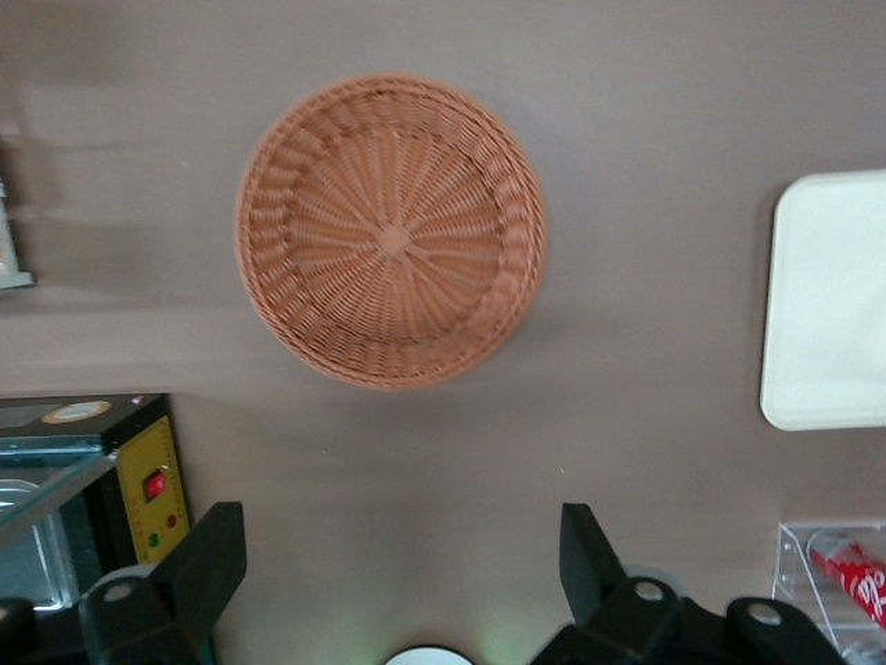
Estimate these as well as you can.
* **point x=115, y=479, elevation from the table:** 4.4 inches
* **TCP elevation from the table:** 16.6 inches
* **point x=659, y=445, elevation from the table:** 0.0 inches
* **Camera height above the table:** 22.3 inches
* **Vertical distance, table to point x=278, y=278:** 1.3 inches
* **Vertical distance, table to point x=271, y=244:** 1.2 inches
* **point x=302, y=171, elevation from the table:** 0.7 inches
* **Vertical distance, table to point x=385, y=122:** 0.6 inches
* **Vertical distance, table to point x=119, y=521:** 4.7 inches
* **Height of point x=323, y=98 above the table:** 2.1 inches
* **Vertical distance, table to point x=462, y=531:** 0.0 inches
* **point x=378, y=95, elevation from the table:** 1.8 inches
